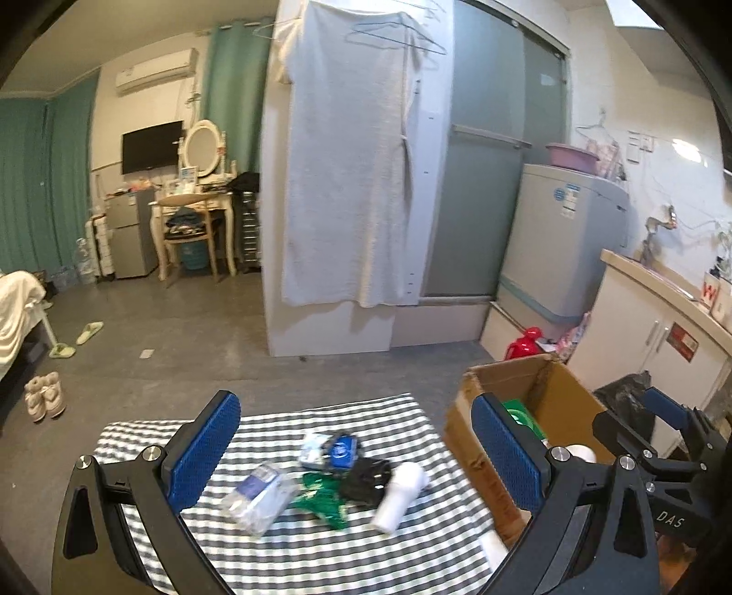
Answer this for the image: the spot at (207, 142) closer to the camera than the spot at (188, 378)? True or false? -> False
Answer this for the image: the spot at (234, 539) closer to the camera than the spot at (207, 181)? True or false? -> True
Answer this for the image: the spot at (517, 327) closer to the camera than the spot at (120, 233)? True or false? -> True
What's the distance to the spot at (433, 281) from the camera position, in m? -> It's 1.39 m away.
